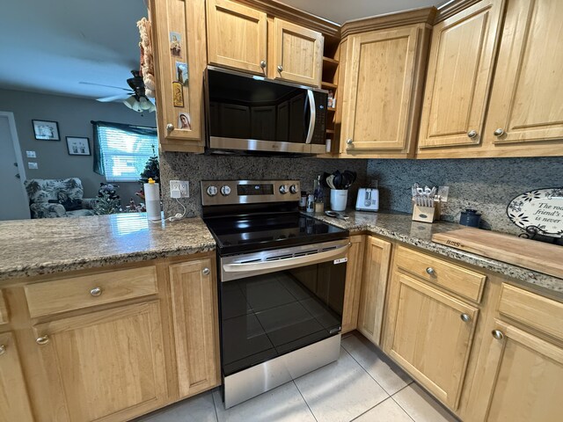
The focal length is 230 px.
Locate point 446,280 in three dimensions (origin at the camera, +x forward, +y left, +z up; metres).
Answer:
(1.10, -0.79, -0.34)

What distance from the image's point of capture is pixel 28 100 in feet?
13.8

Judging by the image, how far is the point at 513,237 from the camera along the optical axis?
120cm

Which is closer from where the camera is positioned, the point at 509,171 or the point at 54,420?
the point at 54,420

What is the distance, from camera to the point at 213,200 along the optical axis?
157 centimetres

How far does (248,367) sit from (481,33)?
211cm

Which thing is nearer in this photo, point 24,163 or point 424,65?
point 424,65

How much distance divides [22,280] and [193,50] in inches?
48.7

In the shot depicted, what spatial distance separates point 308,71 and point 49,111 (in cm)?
550

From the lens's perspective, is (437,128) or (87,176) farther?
(87,176)

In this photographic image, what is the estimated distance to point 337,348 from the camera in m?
1.54

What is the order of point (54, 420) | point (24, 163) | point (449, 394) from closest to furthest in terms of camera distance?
point (54, 420)
point (449, 394)
point (24, 163)

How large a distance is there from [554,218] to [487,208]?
30 centimetres

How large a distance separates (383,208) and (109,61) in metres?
3.76

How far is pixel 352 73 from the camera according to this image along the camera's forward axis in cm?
158

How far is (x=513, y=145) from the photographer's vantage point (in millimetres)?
1101

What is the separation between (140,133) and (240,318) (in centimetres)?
544

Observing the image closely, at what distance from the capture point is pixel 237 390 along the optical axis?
1.23 m

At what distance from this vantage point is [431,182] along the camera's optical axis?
1.72 meters

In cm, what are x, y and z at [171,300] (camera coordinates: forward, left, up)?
(105, 50, -41)

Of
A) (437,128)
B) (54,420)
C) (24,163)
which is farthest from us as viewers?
(24,163)

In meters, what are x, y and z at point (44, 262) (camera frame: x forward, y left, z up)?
(0.81, 0.83, -0.18)

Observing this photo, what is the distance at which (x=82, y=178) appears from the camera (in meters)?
4.74
